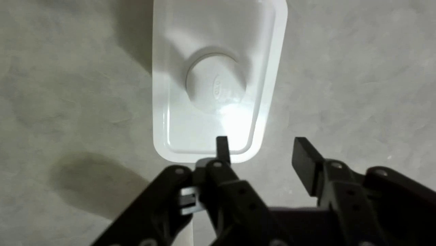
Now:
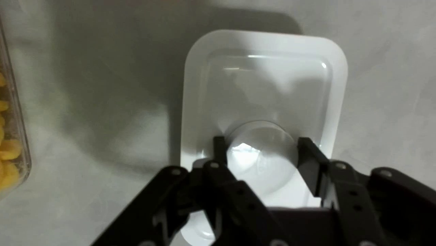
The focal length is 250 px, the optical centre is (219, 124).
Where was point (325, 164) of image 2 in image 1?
on the gripper
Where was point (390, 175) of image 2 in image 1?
on the gripper
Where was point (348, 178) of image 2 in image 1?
on the gripper
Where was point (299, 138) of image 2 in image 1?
moved
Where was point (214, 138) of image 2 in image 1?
moved
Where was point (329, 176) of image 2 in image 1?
on the gripper
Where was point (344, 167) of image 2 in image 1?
on the gripper
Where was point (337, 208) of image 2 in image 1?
on the gripper
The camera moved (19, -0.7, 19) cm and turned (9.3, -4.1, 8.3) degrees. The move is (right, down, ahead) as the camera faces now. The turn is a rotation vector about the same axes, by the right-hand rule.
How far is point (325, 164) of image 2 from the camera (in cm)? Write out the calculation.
Match in image 1: it moves with the camera, so can't triangulate
Estimated depth ≈ 13.0 cm
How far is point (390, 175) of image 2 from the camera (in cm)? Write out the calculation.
Match in image 1: it moves with the camera, so can't triangulate
Estimated depth ≈ 11.5 cm
